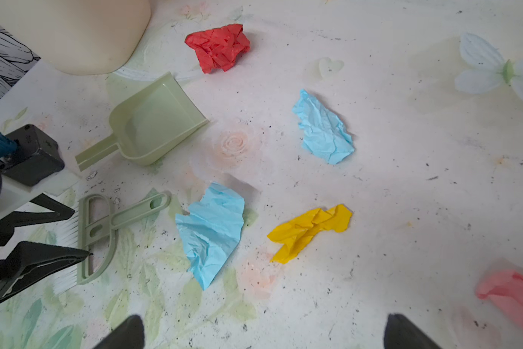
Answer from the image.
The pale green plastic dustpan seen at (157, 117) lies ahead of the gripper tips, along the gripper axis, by 13 in.
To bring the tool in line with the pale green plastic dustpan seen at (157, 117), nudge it left.
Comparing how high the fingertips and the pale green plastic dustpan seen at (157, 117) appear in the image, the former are lower.
